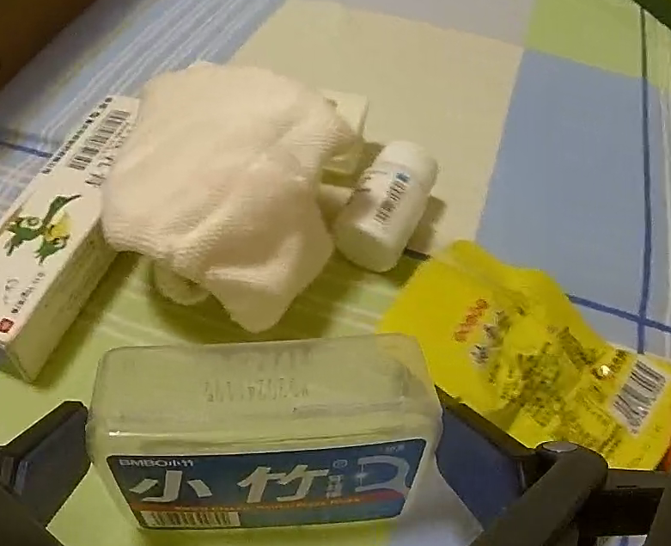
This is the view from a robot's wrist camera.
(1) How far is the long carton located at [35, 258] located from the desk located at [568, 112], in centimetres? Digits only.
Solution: 26.3
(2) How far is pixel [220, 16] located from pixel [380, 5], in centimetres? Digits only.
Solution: 9.7
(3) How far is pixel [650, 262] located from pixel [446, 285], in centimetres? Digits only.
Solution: 11.0
